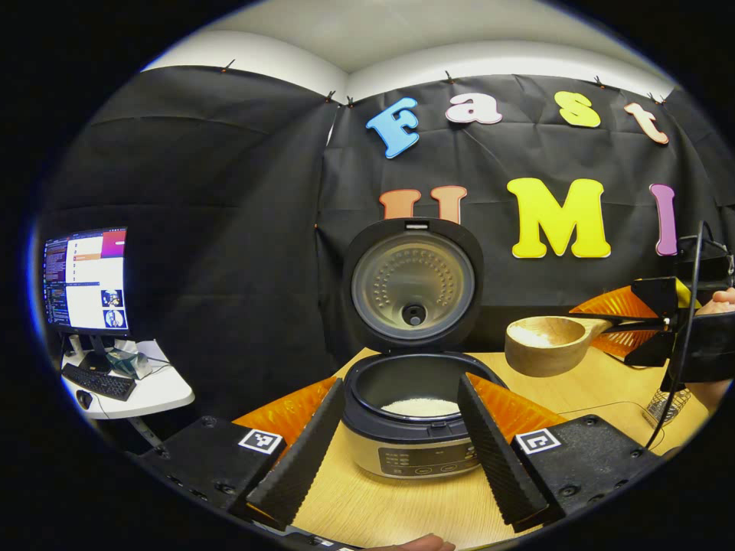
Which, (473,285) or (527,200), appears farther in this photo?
(527,200)

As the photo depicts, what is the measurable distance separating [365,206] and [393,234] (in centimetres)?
57.5

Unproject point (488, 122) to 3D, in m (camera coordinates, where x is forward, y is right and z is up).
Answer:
(0.603, 0.389, 0.611)

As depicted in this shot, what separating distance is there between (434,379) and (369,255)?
236 millimetres

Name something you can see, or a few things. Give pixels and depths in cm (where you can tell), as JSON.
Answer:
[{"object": "pale wooden worktop", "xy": [409, 509]}, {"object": "black-and-silver rice cooker", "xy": [413, 417], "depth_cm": 19.1}]

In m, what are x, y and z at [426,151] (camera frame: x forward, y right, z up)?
(0.739, 0.189, 0.504)

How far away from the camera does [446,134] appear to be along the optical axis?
2.274ft

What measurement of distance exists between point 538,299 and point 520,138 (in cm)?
60.0

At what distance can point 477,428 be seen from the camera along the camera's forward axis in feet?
0.282

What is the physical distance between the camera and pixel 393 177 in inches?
31.80

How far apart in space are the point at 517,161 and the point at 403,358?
0.724 meters

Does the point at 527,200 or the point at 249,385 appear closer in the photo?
the point at 527,200

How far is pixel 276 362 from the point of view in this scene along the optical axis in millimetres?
848

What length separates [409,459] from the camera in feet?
0.539

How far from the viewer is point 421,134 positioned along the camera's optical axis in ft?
2.443

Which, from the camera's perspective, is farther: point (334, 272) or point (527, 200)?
point (334, 272)

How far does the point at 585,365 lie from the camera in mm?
392

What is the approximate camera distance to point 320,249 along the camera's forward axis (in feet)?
3.036
